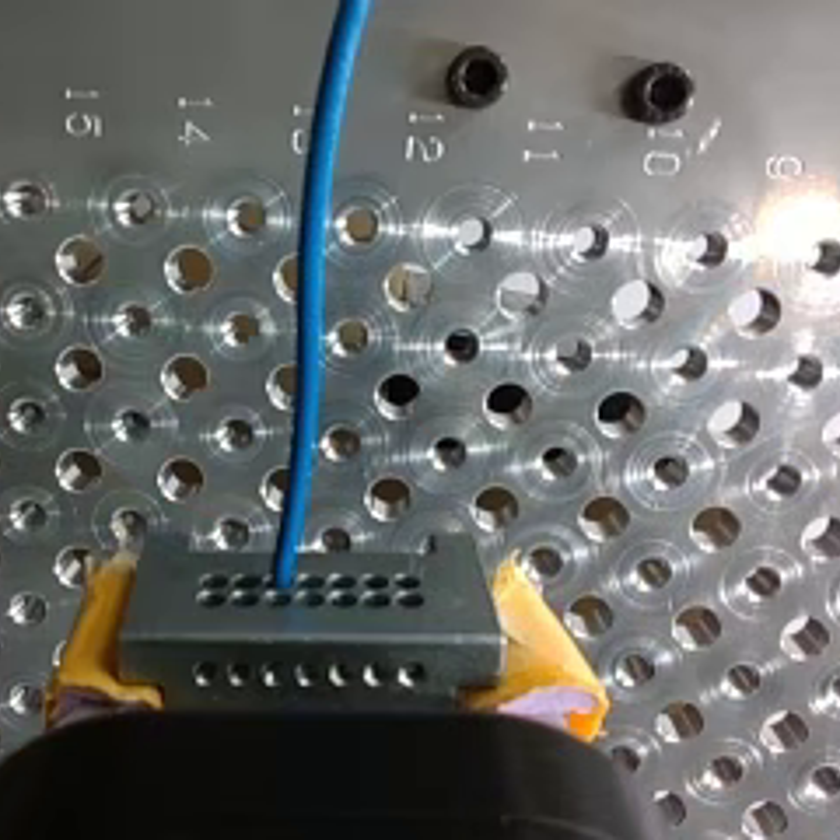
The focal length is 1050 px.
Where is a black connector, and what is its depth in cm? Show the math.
Pixel: (659, 92)
Edge pixels: (621, 94), (694, 94)
Span in the image = 694 - 621 = 73 px
Physical span ≈ 1.2 cm
Distance from the camera = focal length × physical span / span in the image = 1050 × 1.2 / 73 = 17.3 cm
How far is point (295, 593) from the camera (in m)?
0.12
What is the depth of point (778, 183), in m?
0.18
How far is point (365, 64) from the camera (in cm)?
17.9
